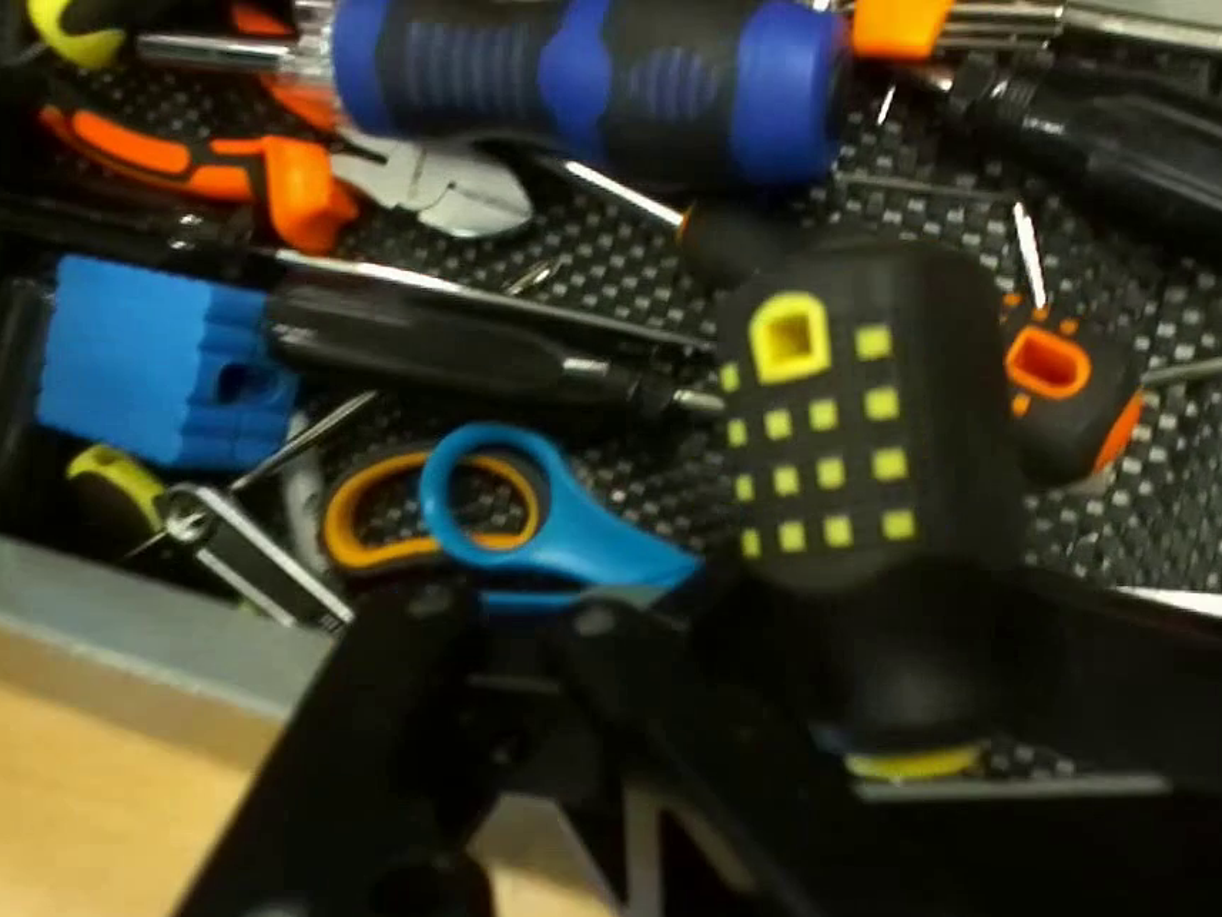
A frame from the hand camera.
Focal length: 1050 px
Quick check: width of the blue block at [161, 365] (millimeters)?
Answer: ~49 mm
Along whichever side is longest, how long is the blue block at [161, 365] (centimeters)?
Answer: ~7.1 cm
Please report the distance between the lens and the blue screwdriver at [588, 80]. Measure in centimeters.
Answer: ~22.2 cm
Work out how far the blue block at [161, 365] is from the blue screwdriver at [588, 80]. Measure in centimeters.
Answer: ~14.1 cm
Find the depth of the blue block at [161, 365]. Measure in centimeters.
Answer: ~27.6 cm
